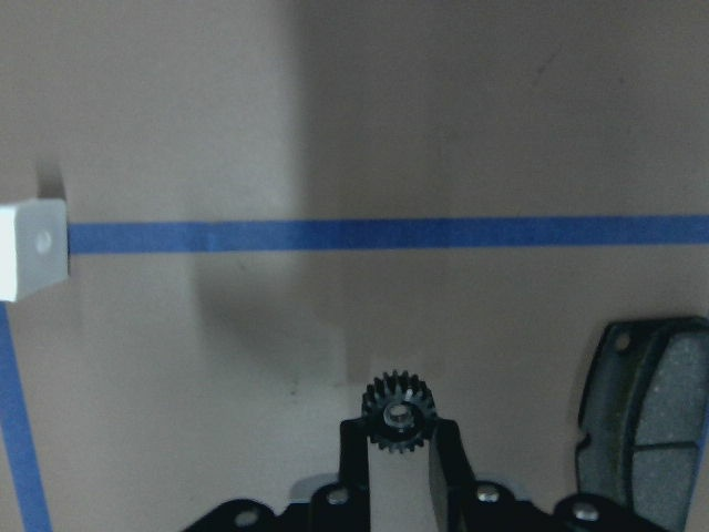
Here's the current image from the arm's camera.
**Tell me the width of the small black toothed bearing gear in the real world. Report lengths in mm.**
22

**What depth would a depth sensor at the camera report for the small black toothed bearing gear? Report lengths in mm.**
153

